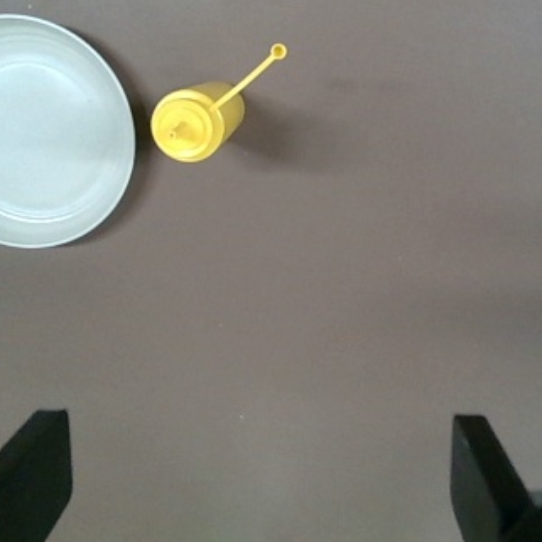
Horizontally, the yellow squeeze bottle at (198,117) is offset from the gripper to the left.
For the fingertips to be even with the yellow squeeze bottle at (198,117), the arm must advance 10.4 inches.
